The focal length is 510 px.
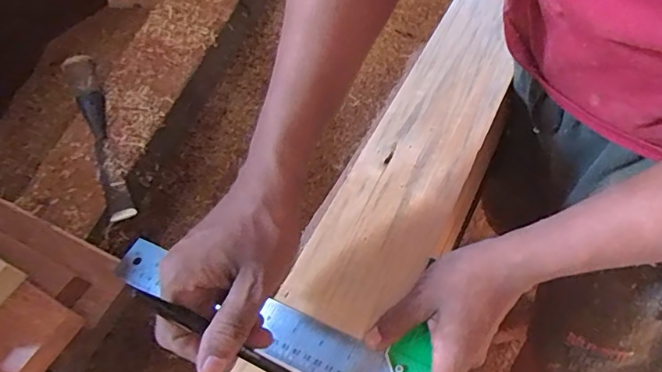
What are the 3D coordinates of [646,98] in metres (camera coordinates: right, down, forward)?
(0.219, -0.060, 0.329)

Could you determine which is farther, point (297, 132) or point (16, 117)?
point (16, 117)

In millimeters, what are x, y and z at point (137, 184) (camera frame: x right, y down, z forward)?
(-252, -3, 702)

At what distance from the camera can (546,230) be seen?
0.342 metres

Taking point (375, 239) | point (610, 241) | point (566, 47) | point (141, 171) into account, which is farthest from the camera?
point (141, 171)

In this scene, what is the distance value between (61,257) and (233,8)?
0.450 metres

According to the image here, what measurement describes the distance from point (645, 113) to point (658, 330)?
27.6cm

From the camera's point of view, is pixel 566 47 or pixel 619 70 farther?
pixel 566 47

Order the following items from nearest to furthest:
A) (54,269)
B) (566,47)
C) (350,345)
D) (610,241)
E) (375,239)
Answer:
(610,241) < (566,47) < (350,345) < (375,239) < (54,269)

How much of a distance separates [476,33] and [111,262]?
0.470 meters

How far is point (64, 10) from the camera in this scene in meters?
1.300

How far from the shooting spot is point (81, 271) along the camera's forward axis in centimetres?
54.6

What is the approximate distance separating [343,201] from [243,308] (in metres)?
0.190

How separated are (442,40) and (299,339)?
36.5cm

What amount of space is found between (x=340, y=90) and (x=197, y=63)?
480mm

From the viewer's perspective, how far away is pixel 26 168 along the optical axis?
1193 millimetres

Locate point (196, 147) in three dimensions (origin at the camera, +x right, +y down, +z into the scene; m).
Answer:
(-0.248, -0.072, 0.984)

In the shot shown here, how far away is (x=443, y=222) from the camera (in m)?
0.446

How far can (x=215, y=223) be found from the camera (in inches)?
12.64

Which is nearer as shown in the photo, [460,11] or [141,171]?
[460,11]

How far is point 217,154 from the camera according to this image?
3.194 feet

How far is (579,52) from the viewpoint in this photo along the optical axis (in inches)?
13.71

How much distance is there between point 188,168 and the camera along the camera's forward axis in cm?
97.6
